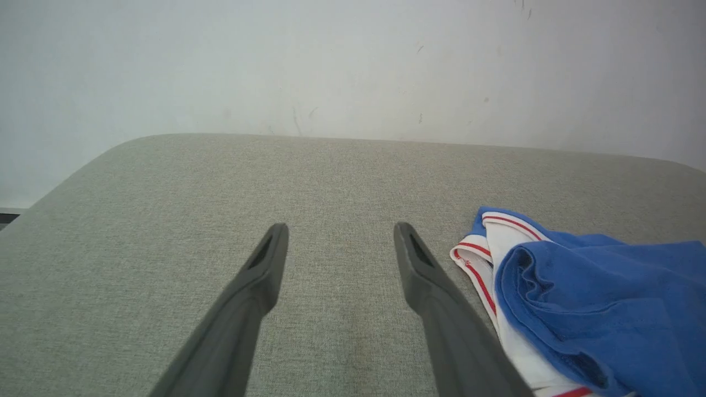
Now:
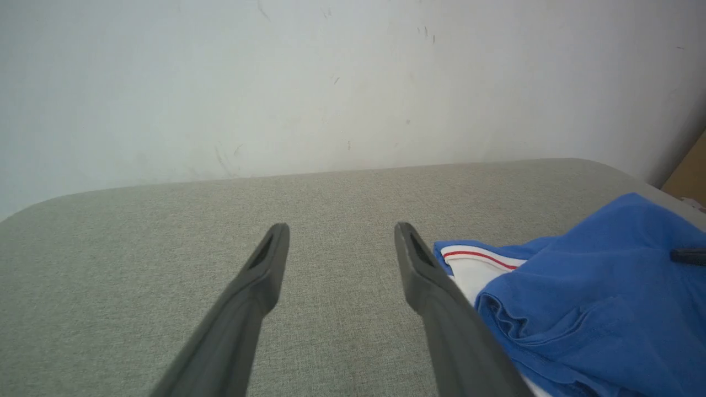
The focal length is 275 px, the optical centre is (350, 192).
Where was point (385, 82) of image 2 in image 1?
[469, 54]
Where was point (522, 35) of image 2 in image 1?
[628, 15]
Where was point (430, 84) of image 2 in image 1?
[517, 61]
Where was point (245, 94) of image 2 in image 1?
[328, 55]
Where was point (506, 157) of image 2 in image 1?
[586, 150]
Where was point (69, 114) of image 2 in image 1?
[171, 61]
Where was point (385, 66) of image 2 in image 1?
[471, 37]
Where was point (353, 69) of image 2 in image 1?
[438, 38]
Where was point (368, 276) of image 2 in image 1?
[447, 231]
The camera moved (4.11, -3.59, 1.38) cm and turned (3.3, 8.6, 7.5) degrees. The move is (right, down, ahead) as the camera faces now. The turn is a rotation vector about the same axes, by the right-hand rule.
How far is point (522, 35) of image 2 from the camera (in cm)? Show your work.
Same point in image 1: (628, 15)
Lens distortion: too large to triangulate
Depth by eye ≈ 52.1 cm
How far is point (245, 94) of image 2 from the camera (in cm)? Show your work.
Same point in image 1: (328, 55)
Lens distortion: small
With the camera's turn undone = (328, 55) rotated by (-3.3, -8.6, -7.5) degrees = (270, 77)
Shift in x = 270 - 245 = 25 px
Pixels from centre = 270 - 350 = -80 px
Depth = (focal length * move right - pixels from centre * move ahead) / shift = (275 * 4.11 - (-80) * 1.38) / 25 = (1130.25 - (-110.4)) / 25 = 1240.65 / 25 = 49.6 cm
